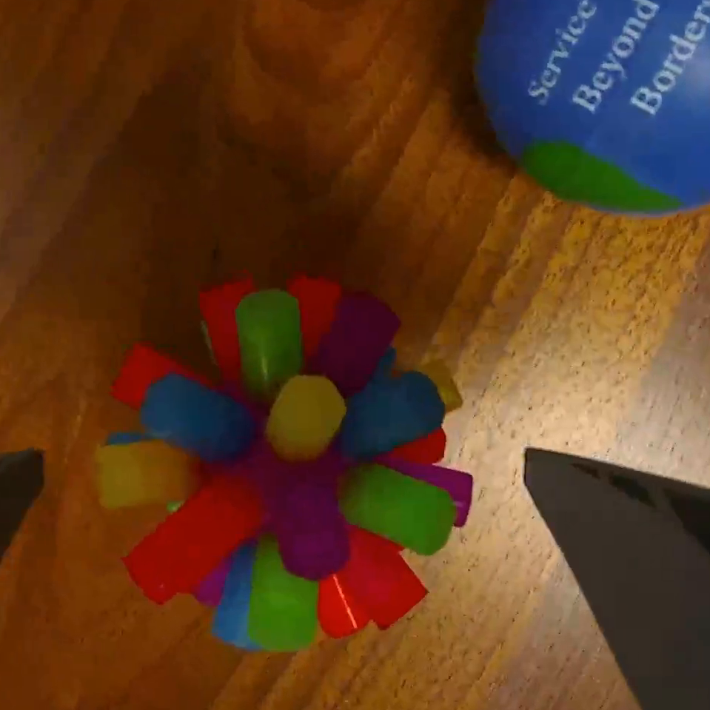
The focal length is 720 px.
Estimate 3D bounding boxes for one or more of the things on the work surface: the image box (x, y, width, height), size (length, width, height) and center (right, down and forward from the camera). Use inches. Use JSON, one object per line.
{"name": "colorful spiky ball", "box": [97, 276, 375, 374], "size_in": [2.6, 2.4, 2.8], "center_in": [-0.4, 0.7, 5.8]}

